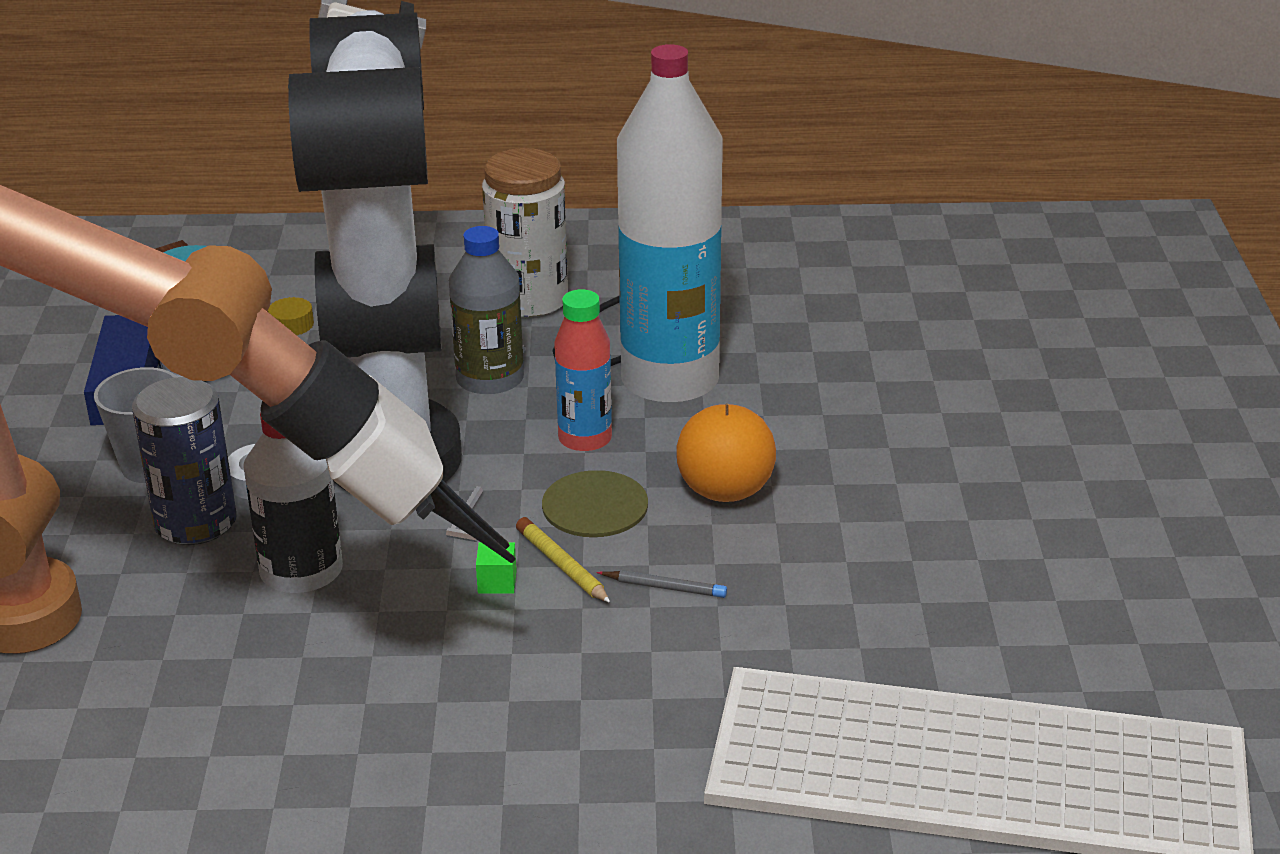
dist the block at (495,570) to the bottle at (292,515)?
Roughly 0.16 meters.
How far back from the lens is the cap at (293,314)?
1.85 meters, roughly.
Looking at this photo, what's the depth of pixel (224,741)?
The camera is 1.40 meters from pixel (224,741).
Taking the bottle at (292,515) as the reference, how far behind it is the jar at (530,224) in depth?
Roughly 0.31 meters farther from the camera.
distance from camera to pixel (298,425)?
Close to 1.31 meters.
